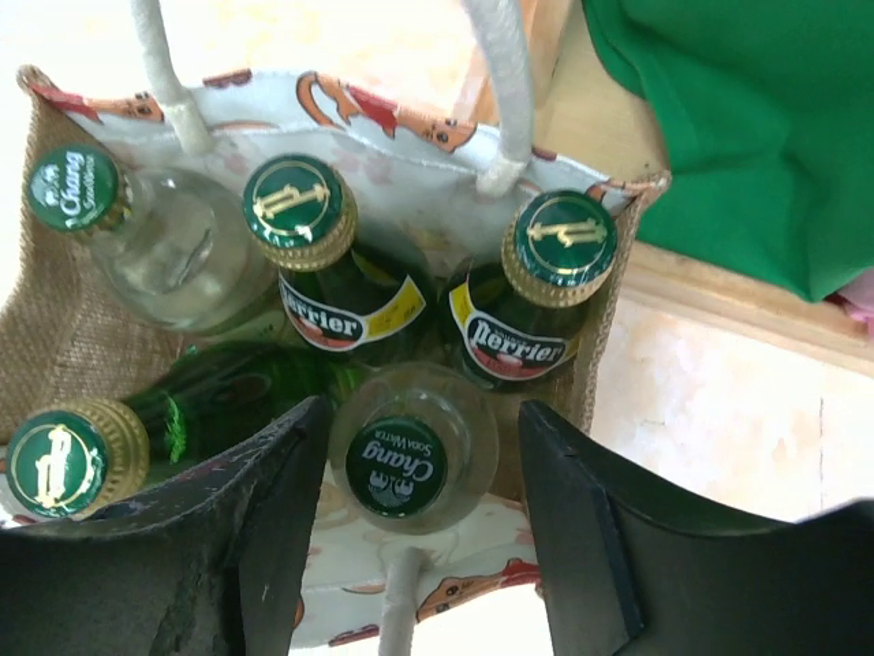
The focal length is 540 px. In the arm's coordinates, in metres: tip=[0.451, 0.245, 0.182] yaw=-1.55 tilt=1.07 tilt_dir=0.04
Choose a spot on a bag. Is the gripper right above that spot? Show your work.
Bag: pixel (451, 181)
Where the gripper would land: (426, 409)
Offset right in the image ≈ 0.009 m
Offset up in the image ≈ 0.087 m
Image right, in the arm's axes = (cos(yaw), sin(yaw)) = (cos(-1.55), sin(-1.55)) = (0.021, -1.000)
Image up, in the arm's axes = (-sin(yaw), cos(yaw)) = (1.000, 0.021)
Move = offset right × image right + offset up × image up = 0.009 × (0.021, -1.000) + 0.087 × (1.000, 0.021) = (0.087, -0.007) m
Goal = tip + move = (0.451, 0.245) + (0.087, -0.007) = (0.538, 0.238) m
Length of the move = √(0.087² + (-0.007)²) = 0.087 m
Lined up (within 0.02 m)? 0.087 ≥ 0.02, so no
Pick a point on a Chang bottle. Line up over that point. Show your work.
Chang bottle: pixel (161, 231)
Where the gripper would land: (426, 409)
Offset right in the image ≈ -0.089 m
Offset up in the image ≈ 0.058 m
Image right, in the arm's axes = (cos(yaw), sin(yaw)) = (cos(-1.55), sin(-1.55)) = (0.021, -1.000)
Image up, in the arm's axes = (-sin(yaw), cos(yaw)) = (1.000, 0.021)
Move = offset right × image right + offset up × image up = -0.089 × (0.021, -1.000) + 0.058 × (1.000, 0.021) = (0.056, 0.090) m
Goal = tip + move = (0.451, 0.245) + (0.056, 0.090) = (0.507, 0.335) m
Length of the move = √(0.056² + 0.090²) = 0.106 m
Lined up already (within 0.02 m)? 0.106 ≥ 0.02, so no
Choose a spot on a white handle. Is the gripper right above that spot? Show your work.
White handle: pixel (499, 21)
Where the gripper would land: (426, 409)
Offset right in the image ≈ 0.018 m
Offset up in the image ≈ 0.076 m
Image right, in the arm's axes = (cos(yaw), sin(yaw)) = (cos(-1.55), sin(-1.55)) = (0.021, -1.000)
Image up, in the arm's axes = (-sin(yaw), cos(yaw)) = (1.000, 0.021)
Move = offset right × image right + offset up × image up = 0.018 × (0.021, -1.000) + 0.076 × (1.000, 0.021) = (0.076, -0.016) m
Goal = tip + move = (0.451, 0.245) + (0.076, -0.016) = (0.527, 0.229) m
Length of the move = √(0.076² + (-0.016)²) = 0.078 m
Lined up (within 0.02 m)? 0.078 ≥ 0.02, so no
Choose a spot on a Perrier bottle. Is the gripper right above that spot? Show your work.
Perrier bottle: pixel (514, 310)
Where the gripper would land: (426, 409)
Offset right in the image ≈ 0.028 m
Offset up in the image ≈ 0.030 m
Image right, in the arm's axes = (cos(yaw), sin(yaw)) = (cos(-1.55), sin(-1.55)) = (0.021, -1.000)
Image up, in the arm's axes = (-sin(yaw), cos(yaw)) = (1.000, 0.021)
Move = offset right × image right + offset up × image up = 0.028 × (0.021, -1.000) + 0.030 × (1.000, 0.021) = (0.031, -0.027) m
Goal = tip + move = (0.451, 0.245) + (0.031, -0.027) = (0.482, 0.218) m
Length of the move = √(0.031² + (-0.027)²) = 0.041 m
Lined up (within 0.02 m)? 0.041 ≥ 0.02, so no
